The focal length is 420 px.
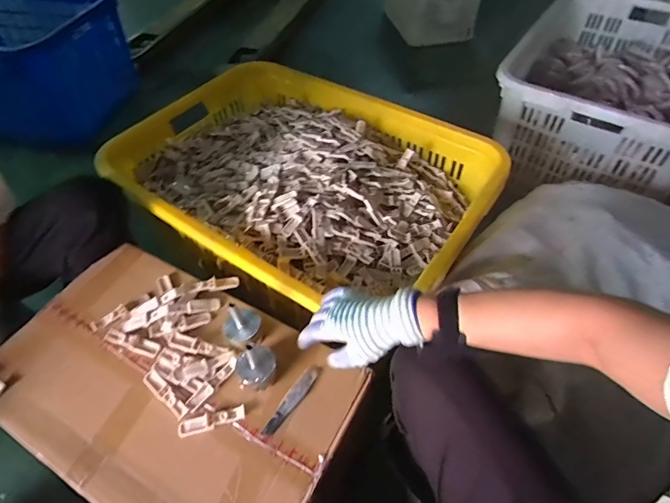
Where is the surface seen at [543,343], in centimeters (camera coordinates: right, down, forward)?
(21.2, 9.3, 42.8)

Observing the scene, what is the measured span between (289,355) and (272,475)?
17.9 cm

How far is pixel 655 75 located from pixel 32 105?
2.168 meters

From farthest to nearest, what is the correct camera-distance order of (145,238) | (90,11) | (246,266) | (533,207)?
1. (90,11)
2. (145,238)
3. (533,207)
4. (246,266)

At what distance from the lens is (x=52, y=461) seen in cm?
61.3

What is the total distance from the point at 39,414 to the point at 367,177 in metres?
0.748

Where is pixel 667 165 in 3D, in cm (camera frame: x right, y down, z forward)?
(79.6, -20.5, 100.9)

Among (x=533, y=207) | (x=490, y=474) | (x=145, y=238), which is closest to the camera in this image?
(x=490, y=474)

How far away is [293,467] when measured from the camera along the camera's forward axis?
598mm

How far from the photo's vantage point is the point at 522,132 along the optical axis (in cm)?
121.9

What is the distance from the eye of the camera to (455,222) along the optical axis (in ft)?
3.262

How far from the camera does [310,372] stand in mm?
685

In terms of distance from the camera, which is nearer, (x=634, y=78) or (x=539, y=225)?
(x=539, y=225)

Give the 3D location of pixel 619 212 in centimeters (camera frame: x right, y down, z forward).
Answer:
(60.0, -8.2, 89.0)

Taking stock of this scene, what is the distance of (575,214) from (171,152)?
0.992 m

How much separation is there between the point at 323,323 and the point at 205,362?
0.259 metres

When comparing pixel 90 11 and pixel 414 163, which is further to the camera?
pixel 90 11

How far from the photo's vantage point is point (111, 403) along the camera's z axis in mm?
671

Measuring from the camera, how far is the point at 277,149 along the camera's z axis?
1.058 m

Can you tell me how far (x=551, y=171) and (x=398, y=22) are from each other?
174.8 cm

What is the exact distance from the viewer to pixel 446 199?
3.314 feet

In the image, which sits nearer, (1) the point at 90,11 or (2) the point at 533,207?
(2) the point at 533,207

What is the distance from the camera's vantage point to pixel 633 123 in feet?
3.219
